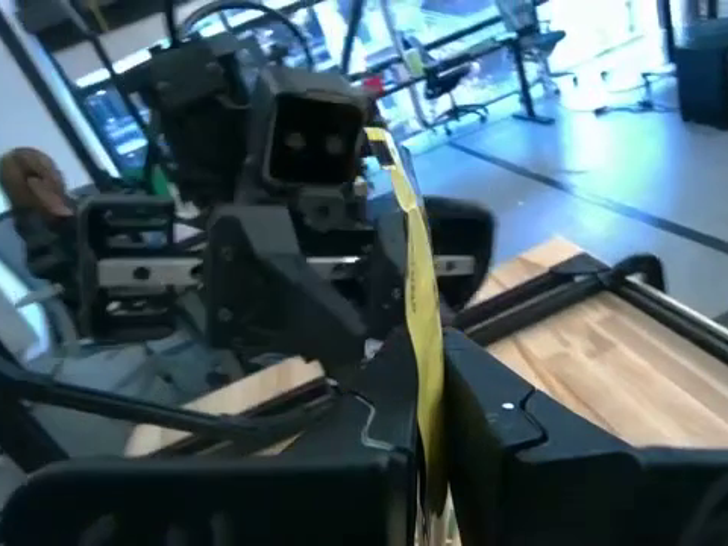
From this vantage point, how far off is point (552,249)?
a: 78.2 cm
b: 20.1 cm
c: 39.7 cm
a
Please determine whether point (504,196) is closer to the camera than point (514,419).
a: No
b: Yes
a
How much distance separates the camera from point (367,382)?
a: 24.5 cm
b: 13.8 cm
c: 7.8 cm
c
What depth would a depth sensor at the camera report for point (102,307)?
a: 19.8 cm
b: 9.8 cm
a
